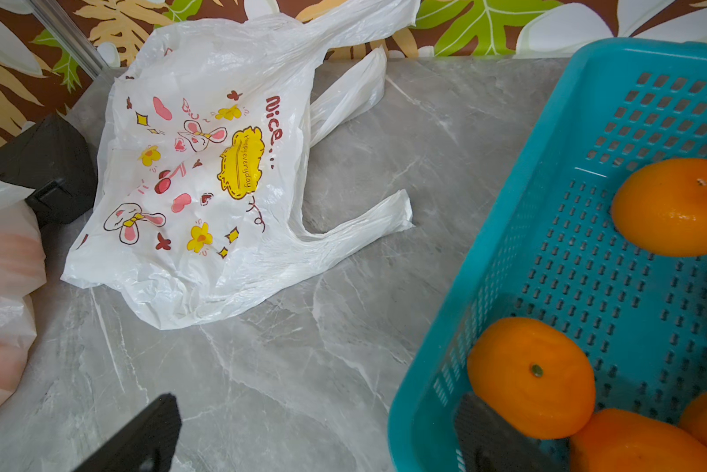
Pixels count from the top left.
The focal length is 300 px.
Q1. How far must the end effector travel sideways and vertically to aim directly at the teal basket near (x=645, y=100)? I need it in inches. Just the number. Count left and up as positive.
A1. -10.7, 3.0

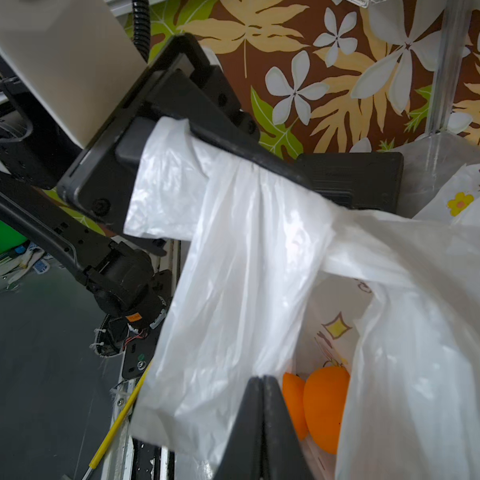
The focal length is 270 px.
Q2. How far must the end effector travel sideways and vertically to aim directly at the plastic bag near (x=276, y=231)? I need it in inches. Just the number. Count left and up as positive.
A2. -0.2, 1.8

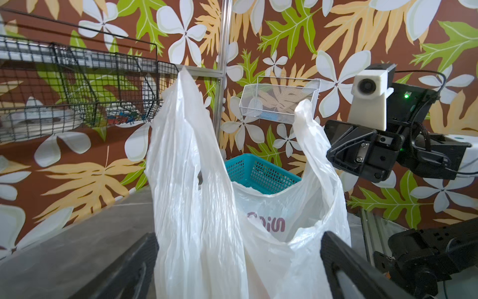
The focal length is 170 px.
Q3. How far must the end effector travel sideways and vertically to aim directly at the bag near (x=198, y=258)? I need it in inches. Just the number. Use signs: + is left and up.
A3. 1.5, -2.8

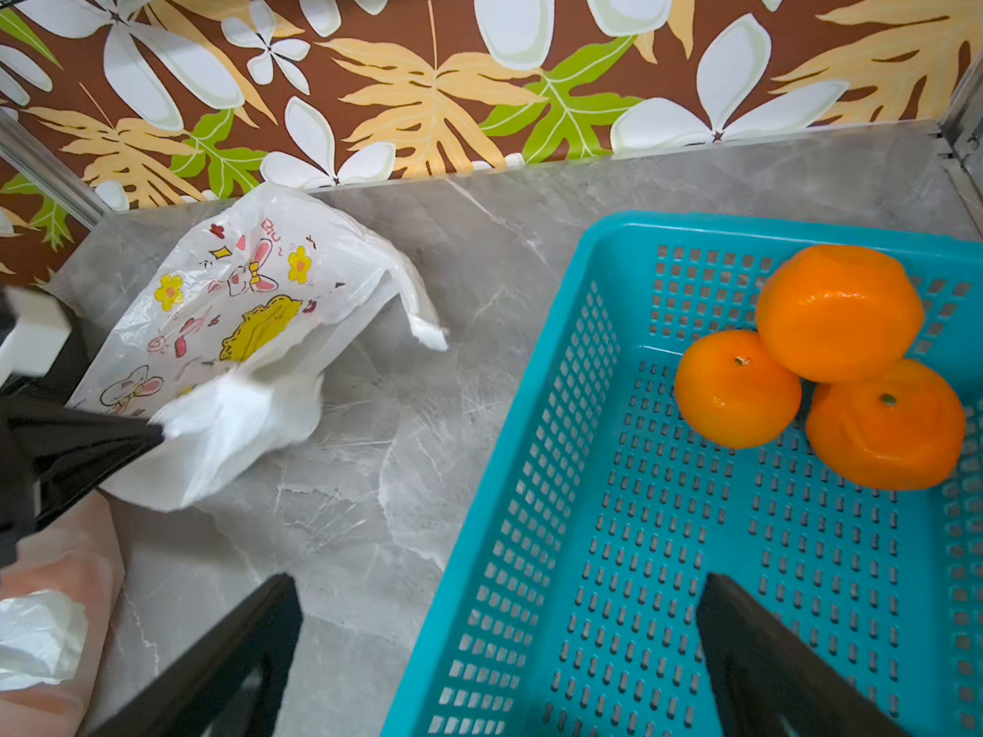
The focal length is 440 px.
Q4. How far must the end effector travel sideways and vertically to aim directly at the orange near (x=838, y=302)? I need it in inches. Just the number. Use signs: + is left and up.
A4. -7.0, 0.1

